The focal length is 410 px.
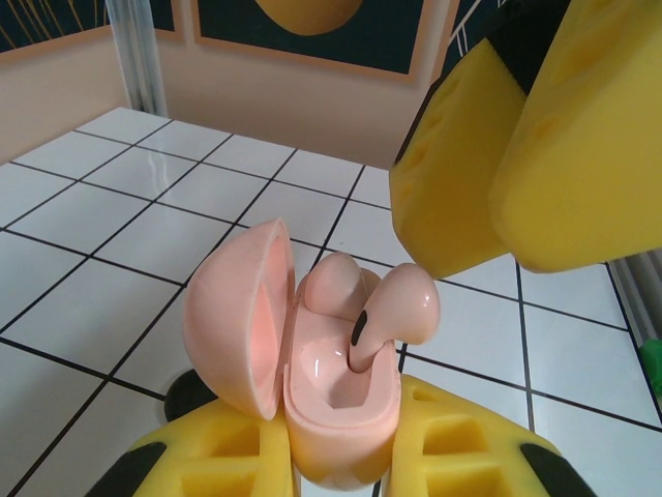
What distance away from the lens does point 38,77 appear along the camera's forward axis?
500 millimetres

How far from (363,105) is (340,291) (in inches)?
21.58

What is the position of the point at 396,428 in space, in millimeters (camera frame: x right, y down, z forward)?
(11, 29, 66)

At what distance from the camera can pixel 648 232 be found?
0.186ft

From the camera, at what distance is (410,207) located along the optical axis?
8.9 cm

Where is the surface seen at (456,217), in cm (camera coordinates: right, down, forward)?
(2.8, -0.7, 9.0)

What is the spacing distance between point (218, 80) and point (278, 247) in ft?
2.039

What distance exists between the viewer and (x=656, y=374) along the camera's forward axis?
0.338 m

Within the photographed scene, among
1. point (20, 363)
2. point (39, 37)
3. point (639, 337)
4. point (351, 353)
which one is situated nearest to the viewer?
point (351, 353)

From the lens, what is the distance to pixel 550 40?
0.106 m

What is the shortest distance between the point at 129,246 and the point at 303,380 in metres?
0.380

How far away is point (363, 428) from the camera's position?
63 mm

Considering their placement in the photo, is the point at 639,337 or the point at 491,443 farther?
the point at 639,337

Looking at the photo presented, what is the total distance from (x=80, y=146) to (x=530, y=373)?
1.900 ft

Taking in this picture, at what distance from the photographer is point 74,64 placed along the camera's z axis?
0.543m

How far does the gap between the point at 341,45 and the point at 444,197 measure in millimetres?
530

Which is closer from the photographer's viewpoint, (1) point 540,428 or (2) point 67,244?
(1) point 540,428

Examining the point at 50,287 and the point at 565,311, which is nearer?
the point at 50,287

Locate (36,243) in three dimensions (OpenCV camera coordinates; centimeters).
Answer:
(-27.9, -0.7, 38.7)

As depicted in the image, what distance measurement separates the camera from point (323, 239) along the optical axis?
1.430 feet

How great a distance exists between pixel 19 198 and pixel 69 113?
7.01 inches

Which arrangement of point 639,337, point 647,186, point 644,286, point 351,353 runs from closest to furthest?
point 647,186 → point 351,353 → point 639,337 → point 644,286

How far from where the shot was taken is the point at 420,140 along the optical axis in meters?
0.107
